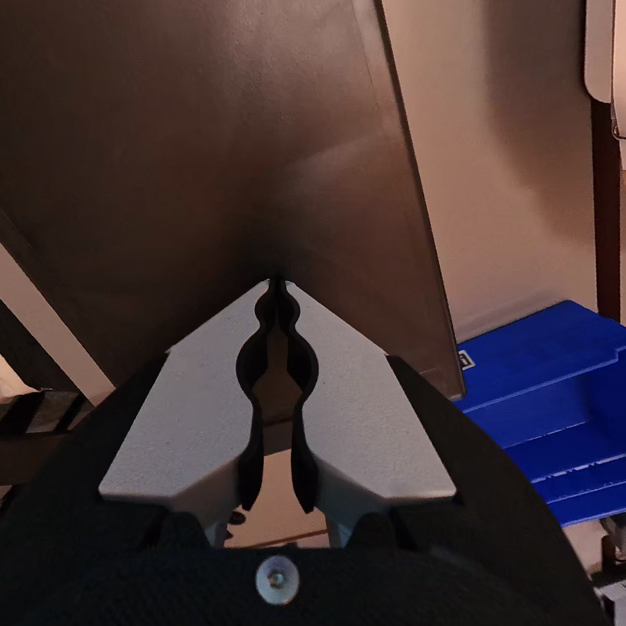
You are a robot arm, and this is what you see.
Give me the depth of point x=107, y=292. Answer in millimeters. 151 mm
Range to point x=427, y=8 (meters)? 0.289 m
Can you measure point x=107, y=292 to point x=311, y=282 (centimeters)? 8.6 cm
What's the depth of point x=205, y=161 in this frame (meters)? 0.130 m
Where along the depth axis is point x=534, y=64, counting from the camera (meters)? 0.312 m
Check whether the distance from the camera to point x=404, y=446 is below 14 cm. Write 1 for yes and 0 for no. 1
